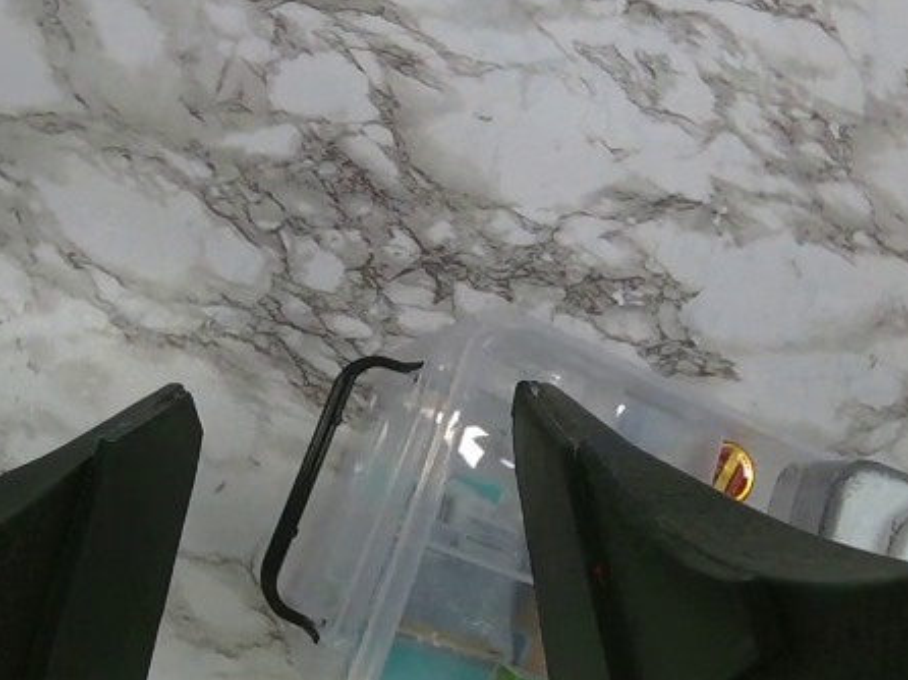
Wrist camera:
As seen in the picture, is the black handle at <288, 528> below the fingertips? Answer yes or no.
Yes
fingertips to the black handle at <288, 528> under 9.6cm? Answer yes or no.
No
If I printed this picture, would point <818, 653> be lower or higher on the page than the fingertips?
Lower
